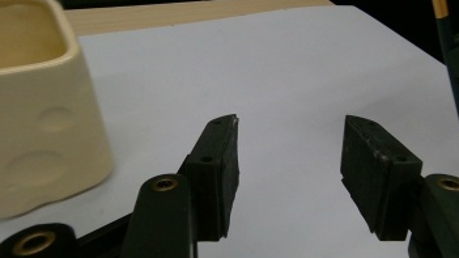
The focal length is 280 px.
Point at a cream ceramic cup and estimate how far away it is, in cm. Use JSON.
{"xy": [52, 155], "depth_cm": 16.4}
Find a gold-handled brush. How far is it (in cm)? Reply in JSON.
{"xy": [443, 18], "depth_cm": 19.0}
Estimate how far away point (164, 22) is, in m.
0.410
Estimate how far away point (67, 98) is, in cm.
14.6
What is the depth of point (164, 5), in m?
0.449
